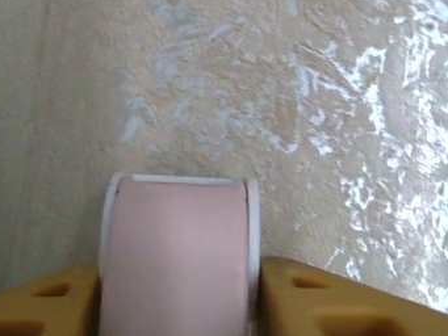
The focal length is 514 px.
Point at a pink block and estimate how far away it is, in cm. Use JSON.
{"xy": [177, 243], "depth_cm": 8.1}
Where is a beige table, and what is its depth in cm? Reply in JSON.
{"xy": [375, 20], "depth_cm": 11.1}
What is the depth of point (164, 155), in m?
0.110
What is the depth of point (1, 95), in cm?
11.5
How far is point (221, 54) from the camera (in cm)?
11.3
